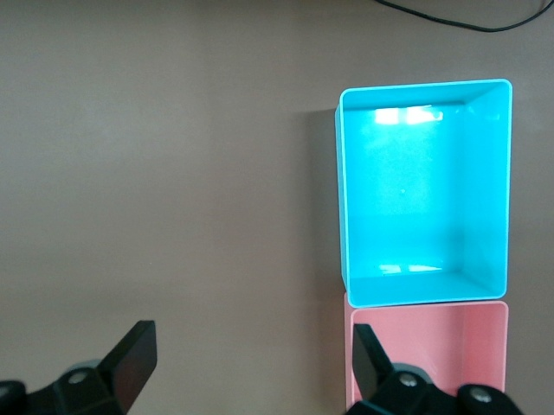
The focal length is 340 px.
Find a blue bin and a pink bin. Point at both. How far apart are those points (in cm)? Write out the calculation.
Blue bin: pixel (424, 149), depth ≈ 57.8 cm
Pink bin: pixel (454, 341), depth ≈ 61.8 cm
Difference across the image ≈ 35.8 cm
Depth difference = 61.8 - 57.8 = 4.0 cm
Total distance = sqrt(difference across the image^2 + depth difference^2) = sqrt(35.8^2 + 4.0^2) = 36.0 cm
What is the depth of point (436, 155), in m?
0.579
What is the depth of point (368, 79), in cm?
56.2
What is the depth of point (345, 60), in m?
0.558
